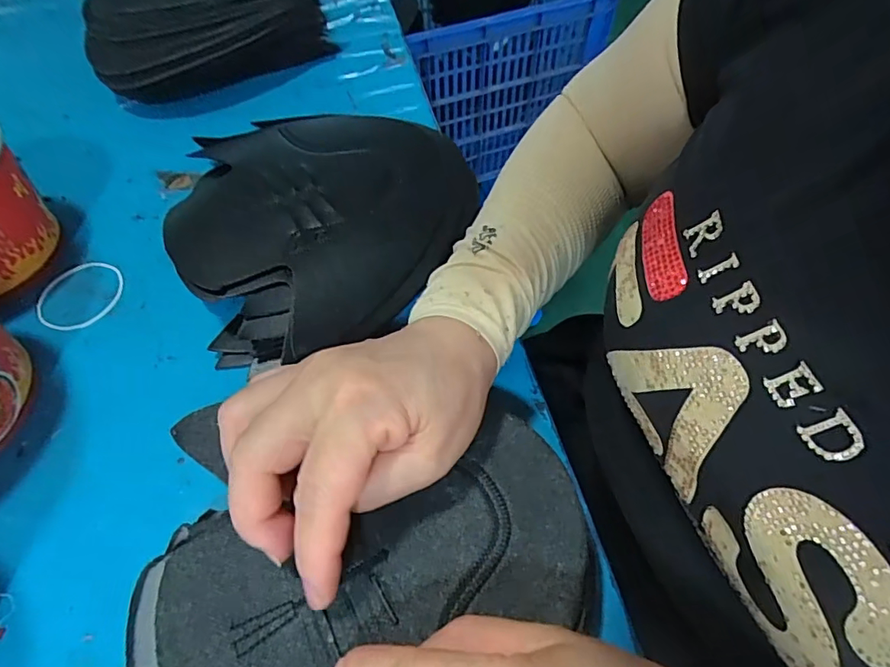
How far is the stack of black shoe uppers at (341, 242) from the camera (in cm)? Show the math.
Edge pixels: (165, 216), (475, 216)
Actual size ~ 21.8 cm
Size in pixels = 475 - 165 = 310 px
Focal length ~ 500 px
Depth = focal length * actual size / size in pixels = 500 * 21.8 / 310 = 35.2 cm
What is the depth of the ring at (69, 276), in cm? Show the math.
Edge pixels: (38, 321), (122, 273)
Actual size ~ 6.6 cm
Size in pixels = sqrt((122 - 38)**2 + (321 - 273)**2) = 97 px
Depth = focal length * actual size / size in pixels = 500 * 6.6 / 97 = 34.0 cm
